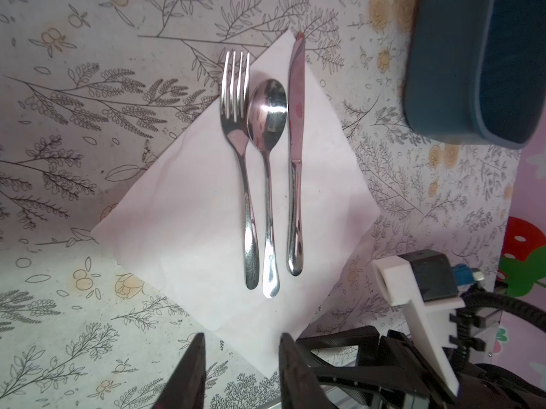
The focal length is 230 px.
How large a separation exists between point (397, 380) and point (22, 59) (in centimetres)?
28.9

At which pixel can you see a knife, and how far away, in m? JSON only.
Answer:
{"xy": [295, 142], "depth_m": 0.198}

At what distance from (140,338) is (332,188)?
0.198 meters

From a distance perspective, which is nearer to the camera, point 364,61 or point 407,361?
point 407,361

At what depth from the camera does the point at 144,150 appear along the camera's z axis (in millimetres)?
139

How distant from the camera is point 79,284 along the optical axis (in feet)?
0.415

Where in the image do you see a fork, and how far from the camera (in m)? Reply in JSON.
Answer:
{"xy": [240, 151], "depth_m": 0.172}

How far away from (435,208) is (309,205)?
22.6 cm

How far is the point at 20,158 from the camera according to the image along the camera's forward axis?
0.107 metres

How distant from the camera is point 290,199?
204 mm

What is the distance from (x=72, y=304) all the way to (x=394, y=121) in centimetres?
32.5

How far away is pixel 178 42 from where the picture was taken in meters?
0.144

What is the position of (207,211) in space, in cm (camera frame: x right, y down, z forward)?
(-4.9, 0.5, 16.4)

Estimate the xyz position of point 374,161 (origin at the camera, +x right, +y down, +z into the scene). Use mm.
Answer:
(106, -42, 263)

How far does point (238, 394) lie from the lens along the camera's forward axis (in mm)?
202

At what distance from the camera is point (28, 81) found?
0.106 meters

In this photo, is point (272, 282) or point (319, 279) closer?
point (272, 282)

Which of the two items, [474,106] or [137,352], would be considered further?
[474,106]

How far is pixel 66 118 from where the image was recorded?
11.6 centimetres

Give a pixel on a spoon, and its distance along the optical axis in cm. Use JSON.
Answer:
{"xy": [268, 116], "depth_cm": 17.0}
